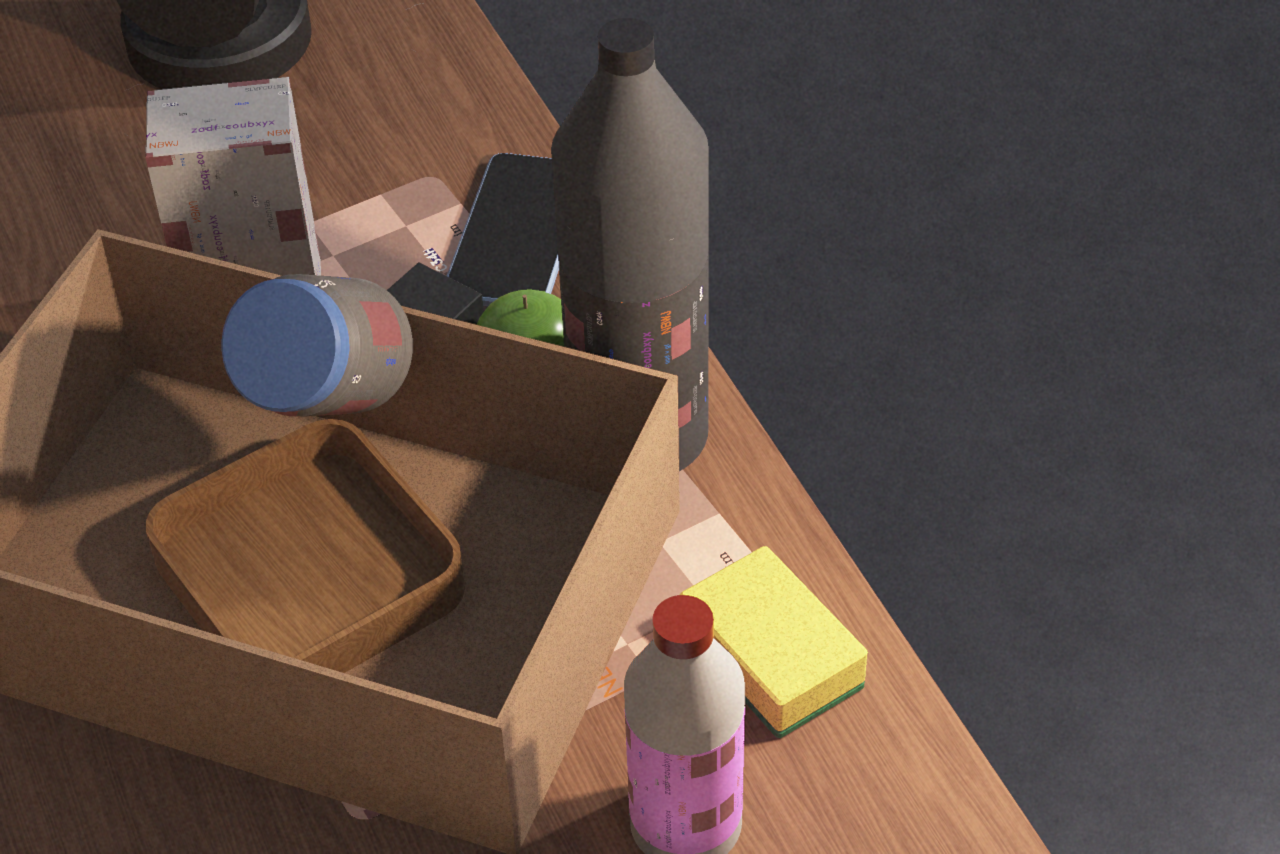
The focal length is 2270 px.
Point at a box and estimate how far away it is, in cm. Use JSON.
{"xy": [232, 175], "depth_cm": 140.4}
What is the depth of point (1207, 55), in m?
2.954
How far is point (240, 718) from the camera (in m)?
1.229
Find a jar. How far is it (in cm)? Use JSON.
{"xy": [317, 345], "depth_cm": 125.3}
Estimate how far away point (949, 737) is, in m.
1.275
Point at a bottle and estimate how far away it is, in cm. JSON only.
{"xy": [684, 735], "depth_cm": 112.9}
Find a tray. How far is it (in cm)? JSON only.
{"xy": [308, 550], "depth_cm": 136.9}
